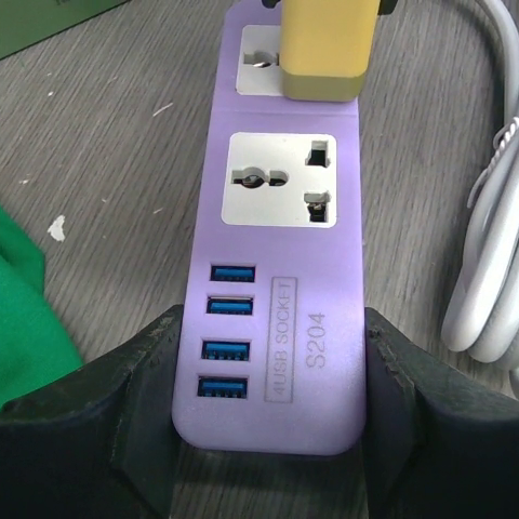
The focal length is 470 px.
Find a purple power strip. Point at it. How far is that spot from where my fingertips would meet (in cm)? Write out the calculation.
Where the fingertips would meet: at (269, 318), depth ≈ 14.9 cm
Purple power strip: at (269, 395), depth ≈ 11.5 cm
Forward = object depth - fingertip depth = 11.5 - 14.9 = -3.4 cm
Right of the fingertips ≈ 0.1 cm
Down from the fingertips ≈ 1.5 cm
Distance = √(forward² + right² + down²) = √((-3.4)² + 0.1² + 1.5²) = 3.7 cm
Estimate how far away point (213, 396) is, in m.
0.117
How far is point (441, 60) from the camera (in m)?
0.201
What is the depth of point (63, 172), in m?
0.182
